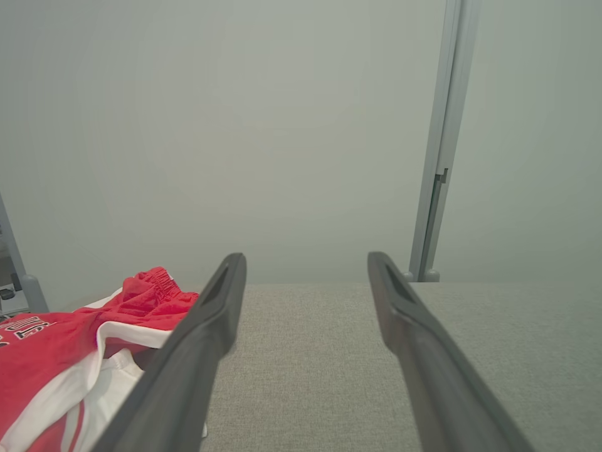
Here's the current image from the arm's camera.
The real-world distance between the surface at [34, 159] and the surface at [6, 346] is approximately 61 centimeters.
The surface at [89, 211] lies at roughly 69 centimeters from the camera.
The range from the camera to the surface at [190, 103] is 62 centimeters.
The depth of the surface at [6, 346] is 21 centimeters.
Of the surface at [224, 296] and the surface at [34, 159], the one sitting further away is the surface at [34, 159].
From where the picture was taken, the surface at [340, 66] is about 60 centimeters away.
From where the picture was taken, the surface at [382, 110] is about 63 centimeters away.
